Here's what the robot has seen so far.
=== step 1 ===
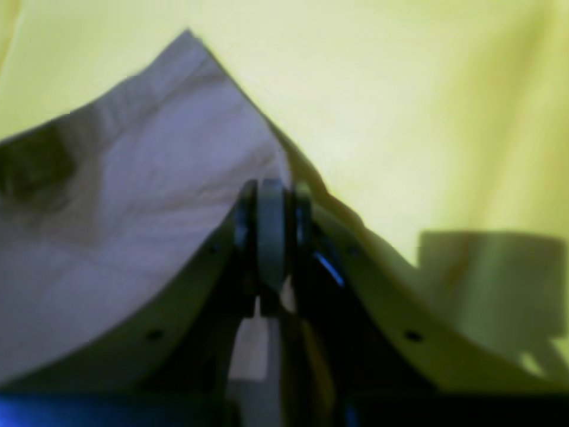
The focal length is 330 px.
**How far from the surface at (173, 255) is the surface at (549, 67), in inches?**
6.6

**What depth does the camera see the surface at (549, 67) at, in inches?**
4.8

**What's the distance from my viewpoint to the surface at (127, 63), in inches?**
6.8

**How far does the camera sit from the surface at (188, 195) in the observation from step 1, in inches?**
5.6

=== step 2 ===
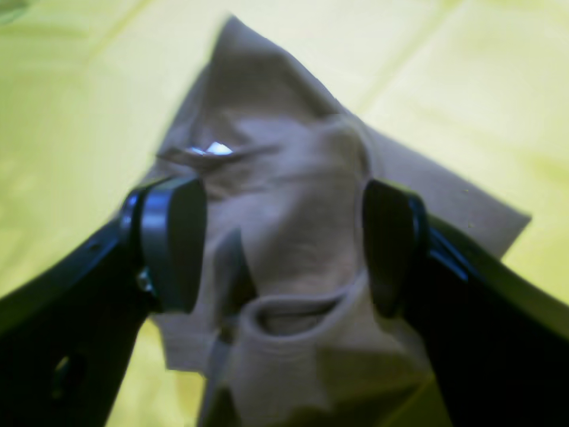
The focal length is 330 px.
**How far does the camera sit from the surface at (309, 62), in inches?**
9.9

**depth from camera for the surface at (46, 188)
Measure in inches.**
9.8

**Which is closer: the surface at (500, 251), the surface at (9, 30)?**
surface at (500, 251)

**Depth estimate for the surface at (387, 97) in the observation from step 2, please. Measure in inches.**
9.3

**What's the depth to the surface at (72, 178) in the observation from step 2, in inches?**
9.7

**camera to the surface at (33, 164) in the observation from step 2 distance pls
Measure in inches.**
10.0

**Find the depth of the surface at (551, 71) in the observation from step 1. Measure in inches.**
4.8

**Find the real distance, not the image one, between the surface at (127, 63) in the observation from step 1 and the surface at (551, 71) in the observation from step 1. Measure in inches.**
7.6

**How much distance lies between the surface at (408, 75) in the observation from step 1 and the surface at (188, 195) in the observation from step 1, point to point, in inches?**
4.2

